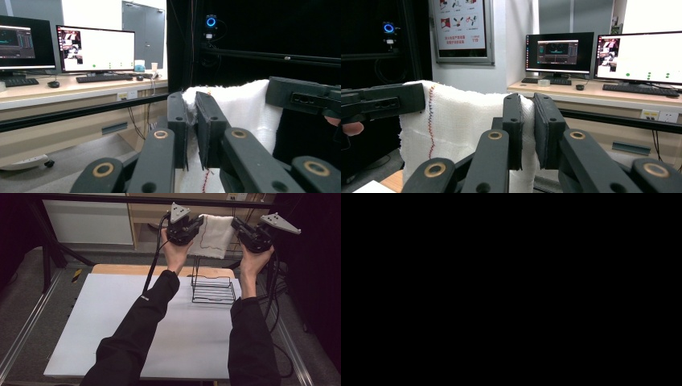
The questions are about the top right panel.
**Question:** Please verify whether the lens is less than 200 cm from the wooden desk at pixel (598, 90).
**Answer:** Yep.

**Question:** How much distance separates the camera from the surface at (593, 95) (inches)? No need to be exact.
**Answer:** The depth of the surface at (593, 95) is 47 in.

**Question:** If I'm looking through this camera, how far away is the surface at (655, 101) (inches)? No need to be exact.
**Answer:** The camera sees the surface at (655, 101) at a depth of 41 in.

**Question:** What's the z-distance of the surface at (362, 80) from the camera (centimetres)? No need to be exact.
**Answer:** Measured from the camera, the surface at (362, 80) is 125 cm away.

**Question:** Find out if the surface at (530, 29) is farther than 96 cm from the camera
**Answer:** Yep.

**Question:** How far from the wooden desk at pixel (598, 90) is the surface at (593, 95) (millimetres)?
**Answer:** The distance from the surface at (593, 95) to the wooden desk at pixel (598, 90) is 130 mm.

